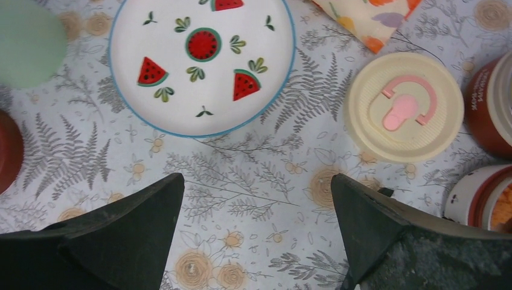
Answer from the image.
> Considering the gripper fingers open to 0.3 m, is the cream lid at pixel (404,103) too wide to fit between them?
no
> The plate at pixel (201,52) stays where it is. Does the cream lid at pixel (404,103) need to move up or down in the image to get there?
up
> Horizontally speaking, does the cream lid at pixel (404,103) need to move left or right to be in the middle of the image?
left
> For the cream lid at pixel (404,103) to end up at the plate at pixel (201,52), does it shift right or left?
left
